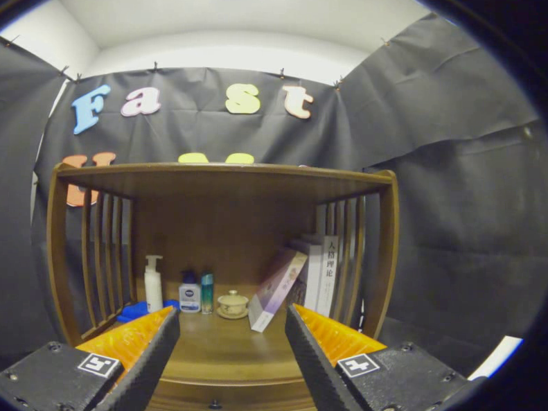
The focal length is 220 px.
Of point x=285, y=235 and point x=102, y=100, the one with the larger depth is point x=102, y=100.
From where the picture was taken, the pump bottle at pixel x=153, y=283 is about 0.477 m away.
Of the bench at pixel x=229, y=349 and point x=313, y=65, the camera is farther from point x=313, y=65.
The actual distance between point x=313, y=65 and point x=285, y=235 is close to 1.422 m.
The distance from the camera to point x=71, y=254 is 0.695 m.
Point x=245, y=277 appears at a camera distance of 0.602 m.
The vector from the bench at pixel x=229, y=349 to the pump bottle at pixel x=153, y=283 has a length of 0.278 m.
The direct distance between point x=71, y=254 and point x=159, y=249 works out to 0.639 m.
